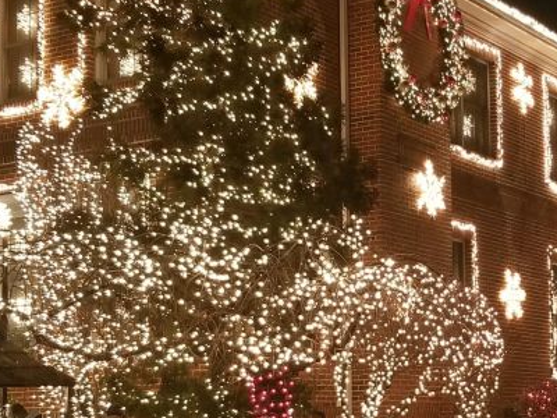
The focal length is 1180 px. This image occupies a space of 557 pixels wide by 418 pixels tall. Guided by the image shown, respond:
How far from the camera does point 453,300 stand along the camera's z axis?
40.9 ft

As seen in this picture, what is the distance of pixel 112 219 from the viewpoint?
1136cm

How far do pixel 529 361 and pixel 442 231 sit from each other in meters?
3.87

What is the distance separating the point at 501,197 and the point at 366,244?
230 inches

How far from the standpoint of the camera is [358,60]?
15705mm

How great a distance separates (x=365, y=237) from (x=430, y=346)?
4.42 ft

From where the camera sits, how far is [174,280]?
434 inches

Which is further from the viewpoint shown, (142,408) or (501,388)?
(501,388)

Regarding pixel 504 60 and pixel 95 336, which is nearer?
pixel 95 336

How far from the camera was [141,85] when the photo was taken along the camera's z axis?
11686 millimetres

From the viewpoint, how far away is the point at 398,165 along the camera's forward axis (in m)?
15.6

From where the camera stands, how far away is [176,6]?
11.5 m

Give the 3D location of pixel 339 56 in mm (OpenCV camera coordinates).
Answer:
(809, -2008, 15702)

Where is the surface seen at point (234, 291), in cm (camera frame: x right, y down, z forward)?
(-41, 78, 1103)

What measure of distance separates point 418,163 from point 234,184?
5596mm

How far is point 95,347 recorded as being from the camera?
11383 mm

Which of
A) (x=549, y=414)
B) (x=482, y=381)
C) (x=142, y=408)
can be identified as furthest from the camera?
(x=549, y=414)

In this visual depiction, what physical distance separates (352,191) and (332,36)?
15.6 feet

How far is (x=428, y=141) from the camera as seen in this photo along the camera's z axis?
53.3 feet

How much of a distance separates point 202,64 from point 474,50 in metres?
8.46

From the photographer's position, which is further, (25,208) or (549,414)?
(549,414)

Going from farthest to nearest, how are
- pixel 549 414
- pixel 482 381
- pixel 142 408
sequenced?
pixel 549 414 > pixel 482 381 > pixel 142 408

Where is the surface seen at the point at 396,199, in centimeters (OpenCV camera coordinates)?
(155, -12, 1547)
